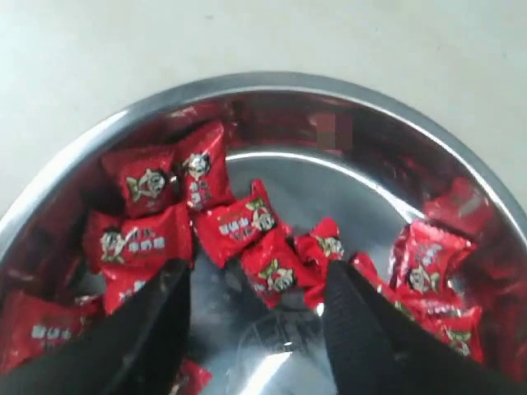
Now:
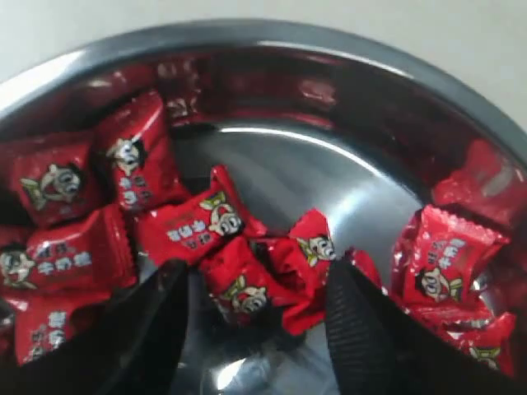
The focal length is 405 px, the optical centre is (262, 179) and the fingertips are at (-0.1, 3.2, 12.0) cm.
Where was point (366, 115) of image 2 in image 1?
[368, 146]
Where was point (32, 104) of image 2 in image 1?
[137, 127]
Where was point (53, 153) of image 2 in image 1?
[150, 160]
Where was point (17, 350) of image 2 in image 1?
[107, 309]
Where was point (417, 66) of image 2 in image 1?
[402, 109]
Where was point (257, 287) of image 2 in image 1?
[287, 269]
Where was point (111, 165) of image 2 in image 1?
[184, 173]
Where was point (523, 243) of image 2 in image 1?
[487, 251]
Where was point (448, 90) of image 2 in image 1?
[426, 128]
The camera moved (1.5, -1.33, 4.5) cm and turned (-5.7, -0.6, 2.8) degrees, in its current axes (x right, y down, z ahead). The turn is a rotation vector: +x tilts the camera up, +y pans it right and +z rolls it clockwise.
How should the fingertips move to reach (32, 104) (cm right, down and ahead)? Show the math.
In image 1: (137, 127)
Lens distortion: small
Corrected for the turn = (137, 127) rotated by (5.7, 0.6, -2.8) degrees = (136, 92)
Disparity in x = 136 - 32 = 104 px
Pixels from centre = 136 - 262 = -126 px
Depth = (focal length × move right - pixels from centre × move ahead) / disparity = (405 × 1.5 - (-126) × 4.5) / 104 = (607.5 - (-567)) / 104 = 1174.5 / 104 = 11.3 cm
Right of the camera = (x - centre x) × depth / focal length = (32 - 262) × 11.3 / 405 = -6.4 cm
Down from the camera = (y - centre y) × depth / focal length = (104 - 179) × 11.3 / 405 = -2.1 cm
Offset = (right, down, depth) - fingertips = (-6.4, -2.1, 11.3) - (-0.1, 3.2, 12.0) = (-6.3, -5.3, -0.7) cm
If I closed now, would that point be between the fingertips? no
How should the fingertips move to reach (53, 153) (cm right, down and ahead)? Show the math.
In image 1: (150, 160)
Lens distortion: small
Corrected for the turn = (150, 160) rotated by (5.7, 0.6, -2.8) degrees = (152, 125)
Disparity in x = 152 - 53 = 99 px
Pixels from centre = 152 - 262 = -110 px
Depth = (focal length × move right - pixels from centre × move ahead) / disparity = (405 × 1.5 - (-110) × 4.5) / 99 = (607.5 - (-495)) / 99 = 1102.5 / 99 = 11.1 cm
Right of the camera = (x - centre x) × depth / focal length = (53 - 262) × 11.1 / 405 = -5.7 cm
Down from the camera = (y - centre y) × depth / focal length = (153 - 179) × 11.1 / 405 = -0.7 cm
Offset = (right, down, depth) - fingertips = (-5.7, -0.7, 11.1) - (-0.1, 3.2, 12.0) = (-5.6, -3.9, -0.9) cm
If I closed now, would that point be between the fingertips? no
